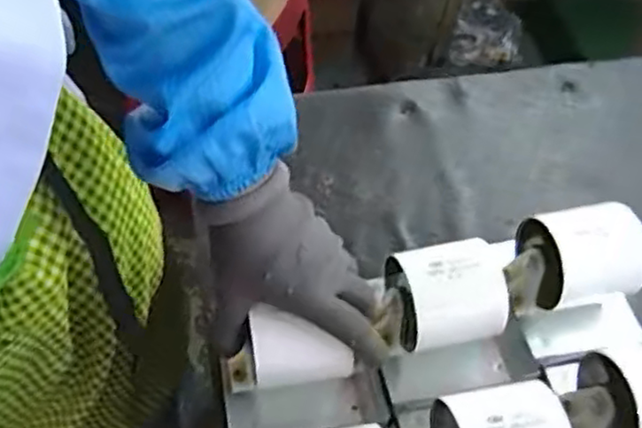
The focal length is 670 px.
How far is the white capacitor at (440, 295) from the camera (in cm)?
51.7
